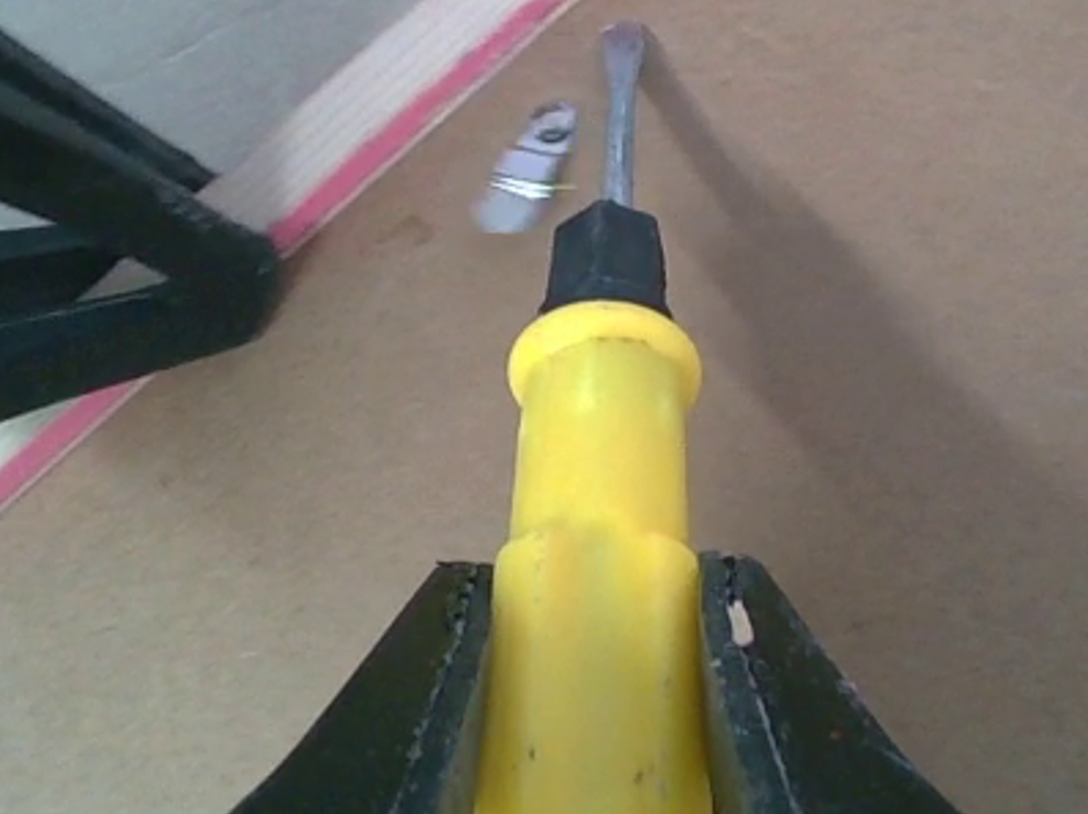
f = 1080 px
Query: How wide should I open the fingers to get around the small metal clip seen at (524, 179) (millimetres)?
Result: ~10 millimetres.
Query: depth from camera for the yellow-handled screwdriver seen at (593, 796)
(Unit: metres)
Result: ~0.073 metres.
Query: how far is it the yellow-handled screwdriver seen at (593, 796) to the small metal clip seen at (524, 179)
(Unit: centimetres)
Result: ~9.5 centimetres.
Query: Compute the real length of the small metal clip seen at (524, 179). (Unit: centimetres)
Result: ~2.1 centimetres.
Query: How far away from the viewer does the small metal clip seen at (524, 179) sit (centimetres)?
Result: ~15.4 centimetres.
